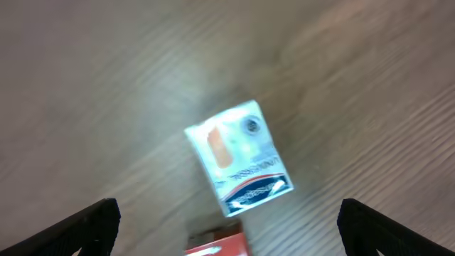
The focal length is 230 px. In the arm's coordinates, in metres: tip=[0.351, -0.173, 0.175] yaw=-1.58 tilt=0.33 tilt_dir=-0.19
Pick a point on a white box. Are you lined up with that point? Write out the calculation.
White box: pixel (238, 156)
Spot straight below the gripper: (217, 145)
Gap right in the image ≈ 0.022 m
Gap up in the image ≈ -0.012 m
Image right, in the arm's axes = (cos(yaw), sin(yaw)) = (cos(-1.58), sin(-1.58)) = (-0.009, -1.000)
Image up, in the arm's axes = (-sin(yaw), cos(yaw)) = (1.000, -0.009)
Move = gap right × image right + gap up × image up = 0.022 × (-0.009, -1.000) + (-0.012) × (1.000, -0.009) = (-0.012, -0.022) m
Goal = tip + move = (0.351, -0.173) + (-0.012, -0.022) = (0.339, -0.195) m
Length of the move = √((-0.012)² + (-0.022)²) = 0.025 m
Lined up (within 0.02 m)? 0.025 ≥ 0.02, so no
